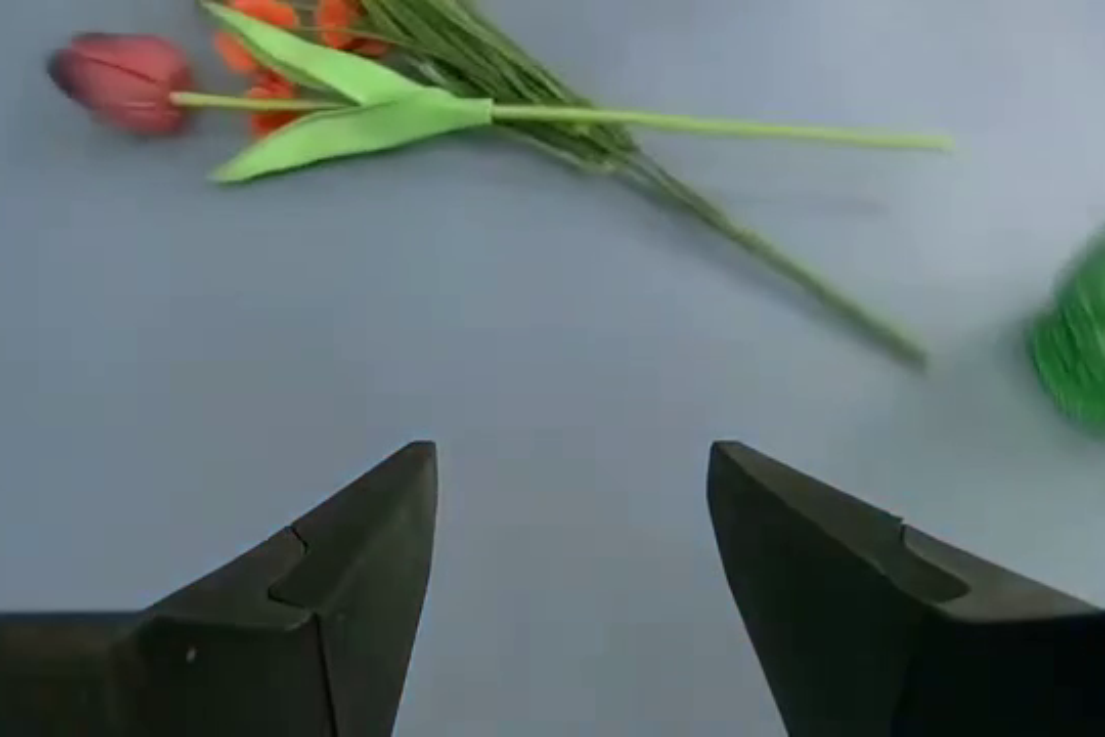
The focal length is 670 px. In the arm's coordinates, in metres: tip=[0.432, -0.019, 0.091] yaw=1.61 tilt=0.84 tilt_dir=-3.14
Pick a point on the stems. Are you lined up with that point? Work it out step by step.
Stems: at (706, 125)
Going straight down, the gripper lands at: (551, 576)
Error right in the picture ≈ 0.063 m
Error up in the picture ≈ 0.170 m
Picture right, in the arm's axes = (cos(yaw), sin(yaw)) = (cos(1.61), sin(1.61)) = (-0.039, 0.999)
Picture up, in the arm's axes = (-sin(yaw), cos(yaw)) = (-0.999, -0.039)
Move = error right · picture right + error up · picture up = 0.063 · (-0.039, 0.999) + 0.170 · (-0.999, -0.039) = (-0.172, 0.056) m
Goal = tip + move = (0.432, -0.019) + (-0.172, 0.056) = (0.260, 0.037) m
Distance to move = √((-0.172)² + 0.056²) = 0.181 m
Lined up (within 0.02 m)? 0.181 ≥ 0.02, so no
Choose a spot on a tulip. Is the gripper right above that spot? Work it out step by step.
Tulip: at (119, 76)
Going straight down, the gripper lands at: (551, 576)
Error right in the picture ≈ -0.150 m
Error up in the picture ≈ 0.158 m
Picture right, in the arm's axes = (cos(yaw), sin(yaw)) = (cos(1.61), sin(1.61)) = (-0.039, 0.999)
Picture up, in the arm's axes = (-sin(yaw), cos(yaw)) = (-0.999, -0.039)
Move = error right · picture right + error up · picture up = -0.150 · (-0.039, 0.999) + 0.158 · (-0.999, -0.039) = (-0.152, -0.156) m
Goal = tip + move = (0.432, -0.019) + (-0.152, -0.156) = (0.280, -0.175) m
Distance to move = √((-0.152)² + (-0.156)²) = 0.218 m
Lined up (within 0.02 m)? 0.218 ≥ 0.02, so no
